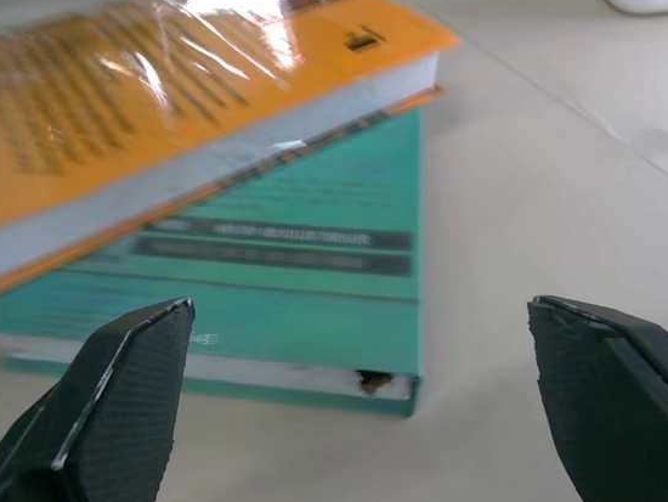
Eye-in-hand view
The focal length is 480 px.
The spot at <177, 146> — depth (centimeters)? 17.8 centimeters
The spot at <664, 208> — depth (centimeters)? 21.6 centimeters
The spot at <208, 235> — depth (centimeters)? 17.4 centimeters
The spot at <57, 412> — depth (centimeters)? 6.0 centimeters
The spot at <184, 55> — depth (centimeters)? 22.0 centimeters
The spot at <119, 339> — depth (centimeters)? 7.2 centimeters
